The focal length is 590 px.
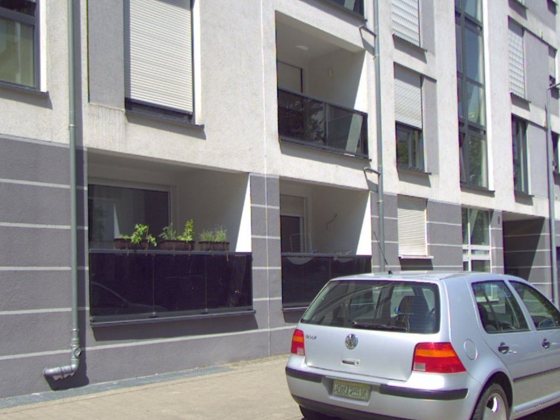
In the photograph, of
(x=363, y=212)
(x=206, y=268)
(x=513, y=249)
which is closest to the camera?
(x=206, y=268)

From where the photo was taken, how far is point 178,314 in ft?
27.7

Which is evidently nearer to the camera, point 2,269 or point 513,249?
point 2,269

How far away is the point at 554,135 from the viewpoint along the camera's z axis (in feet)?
68.7

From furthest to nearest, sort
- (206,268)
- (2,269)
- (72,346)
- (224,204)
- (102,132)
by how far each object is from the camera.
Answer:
(224,204) → (206,268) → (102,132) → (72,346) → (2,269)

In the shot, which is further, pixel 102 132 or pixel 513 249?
pixel 513 249

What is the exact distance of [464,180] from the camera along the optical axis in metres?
16.2

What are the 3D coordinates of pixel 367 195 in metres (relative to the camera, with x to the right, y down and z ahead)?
(1.76, -0.28, 12.72)

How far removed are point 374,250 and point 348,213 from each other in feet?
3.26

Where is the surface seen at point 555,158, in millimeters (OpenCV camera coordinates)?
(8689, -1521, 20677)

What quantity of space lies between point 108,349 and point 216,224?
11.4ft

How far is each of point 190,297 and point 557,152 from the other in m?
17.3

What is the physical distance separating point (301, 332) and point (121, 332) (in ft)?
10.8

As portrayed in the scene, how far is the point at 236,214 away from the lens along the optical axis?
10058 millimetres

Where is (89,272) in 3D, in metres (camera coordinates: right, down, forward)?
(-2.46, 0.77, 7.32)

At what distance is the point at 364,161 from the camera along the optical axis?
12.5 meters

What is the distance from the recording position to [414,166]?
46.3 ft

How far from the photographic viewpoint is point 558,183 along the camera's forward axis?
21.2m

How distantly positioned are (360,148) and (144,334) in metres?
6.70

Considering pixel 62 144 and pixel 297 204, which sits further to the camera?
pixel 297 204

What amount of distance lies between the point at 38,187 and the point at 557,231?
17.8m

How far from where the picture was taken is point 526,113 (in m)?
19.4

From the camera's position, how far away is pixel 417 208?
14171 mm
